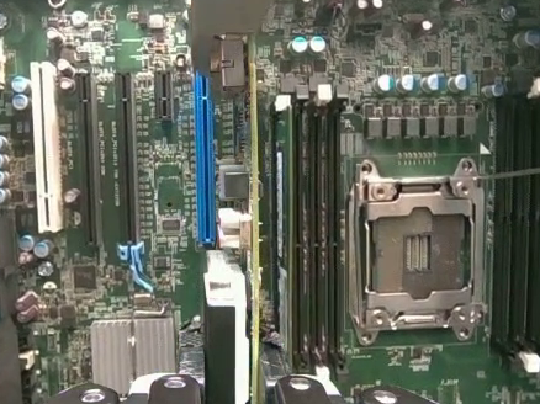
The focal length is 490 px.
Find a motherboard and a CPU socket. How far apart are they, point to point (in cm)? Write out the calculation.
Motherboard: pixel (409, 89), depth ≈ 25.1 cm
CPU socket: pixel (416, 243), depth ≈ 26.5 cm
Offset in the image plane ≈ 8.2 cm
Depth offset = 26.5 - 25.1 = 1.4 cm
Distance = √(offset in the image plane² + depth offset²) = √(8.2² + 1.4²) = 8.3 cm
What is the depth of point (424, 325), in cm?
26.7
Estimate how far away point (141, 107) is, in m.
0.257
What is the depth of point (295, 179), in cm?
26.1
